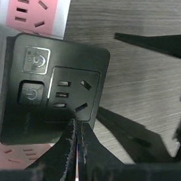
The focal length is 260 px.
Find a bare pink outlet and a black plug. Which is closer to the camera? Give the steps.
Bare pink outlet: at (31, 6), depth ≈ 17.8 cm
Black plug: at (38, 88), depth ≈ 13.3 cm
Comparison: 13.3 < 17.8
Closer: black plug
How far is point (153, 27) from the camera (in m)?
0.277
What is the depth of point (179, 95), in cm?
33.1
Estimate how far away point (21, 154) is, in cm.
18.0
